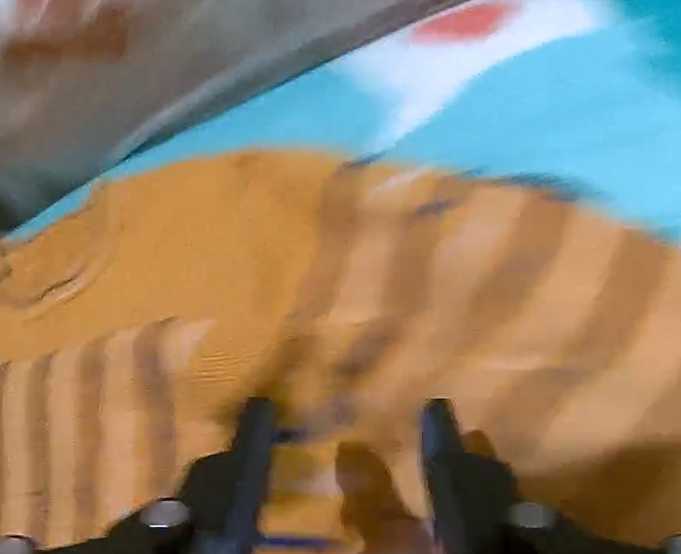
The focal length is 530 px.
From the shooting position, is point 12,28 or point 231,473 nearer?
point 231,473

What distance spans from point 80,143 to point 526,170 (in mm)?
286

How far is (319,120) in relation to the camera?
10.86 inches

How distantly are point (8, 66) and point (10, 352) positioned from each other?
6.72 inches

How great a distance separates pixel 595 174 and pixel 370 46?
0.15 metres

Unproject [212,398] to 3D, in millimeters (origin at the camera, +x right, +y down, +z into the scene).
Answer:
(-46, 43, 184)

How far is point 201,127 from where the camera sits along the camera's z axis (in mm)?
312

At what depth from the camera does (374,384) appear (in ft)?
0.55

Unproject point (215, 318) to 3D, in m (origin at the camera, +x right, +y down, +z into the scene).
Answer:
(-0.049, 0.017, 0.207)

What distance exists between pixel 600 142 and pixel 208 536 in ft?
0.68

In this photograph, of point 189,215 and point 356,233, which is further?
point 189,215

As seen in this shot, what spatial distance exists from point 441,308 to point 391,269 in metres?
0.03

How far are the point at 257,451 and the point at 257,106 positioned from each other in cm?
24.4

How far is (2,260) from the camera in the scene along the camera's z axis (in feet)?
1.04

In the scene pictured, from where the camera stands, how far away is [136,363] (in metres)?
0.20

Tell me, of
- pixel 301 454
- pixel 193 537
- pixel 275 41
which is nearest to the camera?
pixel 193 537

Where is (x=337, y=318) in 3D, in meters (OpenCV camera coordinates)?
(-0.001, 0.015, 0.190)

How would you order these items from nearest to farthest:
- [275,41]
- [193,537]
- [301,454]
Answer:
[193,537]
[301,454]
[275,41]

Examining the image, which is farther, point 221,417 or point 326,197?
point 326,197

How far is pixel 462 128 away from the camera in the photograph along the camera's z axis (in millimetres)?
236

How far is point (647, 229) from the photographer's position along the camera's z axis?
18.0cm

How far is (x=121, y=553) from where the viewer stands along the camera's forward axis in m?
0.07

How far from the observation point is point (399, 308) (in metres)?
0.18
